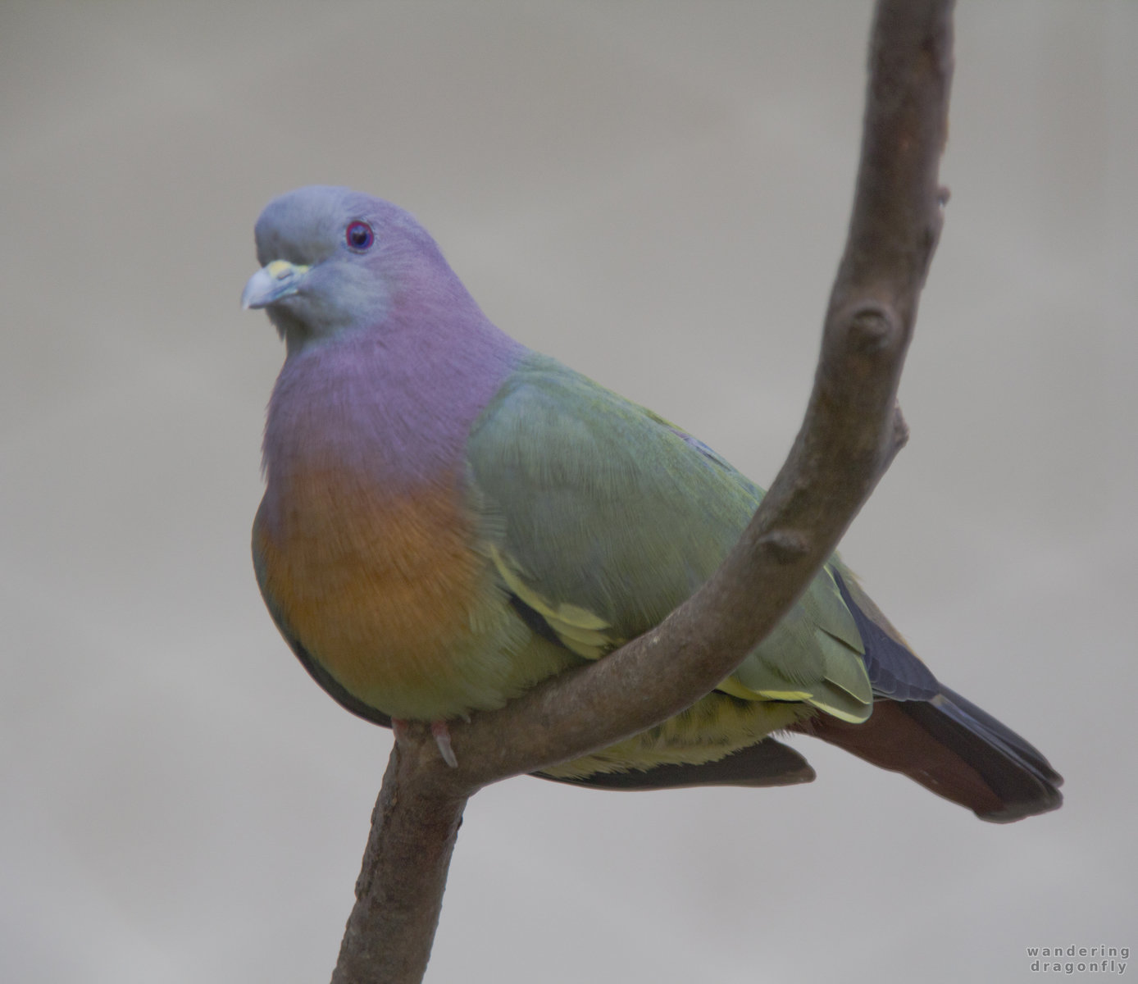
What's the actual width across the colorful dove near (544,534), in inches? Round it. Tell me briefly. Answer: 4 inches, roughly.
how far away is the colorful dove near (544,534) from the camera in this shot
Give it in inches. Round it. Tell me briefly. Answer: Looks like 18 inches.
